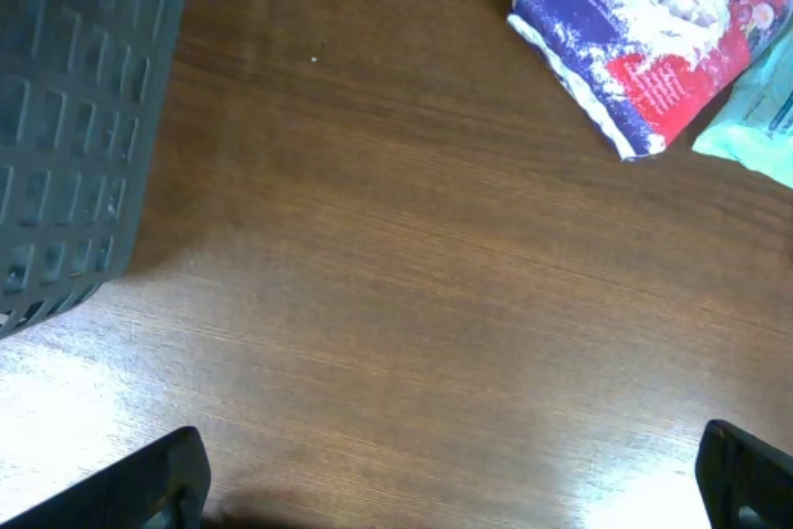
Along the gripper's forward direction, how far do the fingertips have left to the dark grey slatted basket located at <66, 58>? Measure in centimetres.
17.9 cm
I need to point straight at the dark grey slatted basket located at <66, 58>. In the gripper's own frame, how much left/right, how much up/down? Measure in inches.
7.1 in to the left; 2.5 in up
